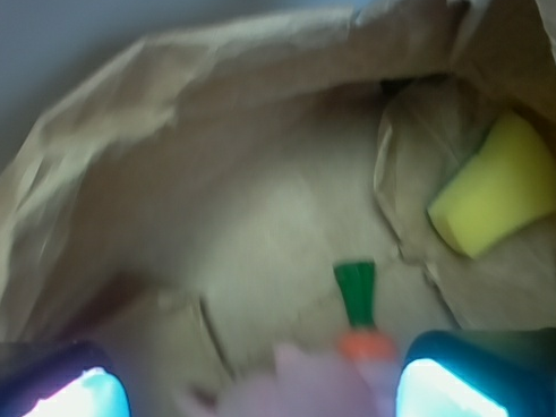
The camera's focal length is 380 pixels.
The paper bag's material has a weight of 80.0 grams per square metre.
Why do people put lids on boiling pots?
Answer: A lid traps heat and steam, so the water boils faster and uses less energy.
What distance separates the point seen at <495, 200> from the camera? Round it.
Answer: around 16 cm
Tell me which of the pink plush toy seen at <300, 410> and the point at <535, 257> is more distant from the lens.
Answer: the point at <535, 257>
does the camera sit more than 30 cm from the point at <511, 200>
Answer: no
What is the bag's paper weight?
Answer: The bag's paper weight is 80.0 grams per square metre.
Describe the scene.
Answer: The camera looks down into an open, crumpled brown paper bag. Inside are a yellow object on the right, a small orange item with a green top, and a blurry pink object at the bottom. Two dark gripper fingertips with bright, glowing surfaces show at the lower corners.
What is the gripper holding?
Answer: The gripper's fingers are apart with a blurry pink object between them, but it isn't clear whether they are touching it.
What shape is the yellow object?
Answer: It is a chunky, tapered block with a flat end.
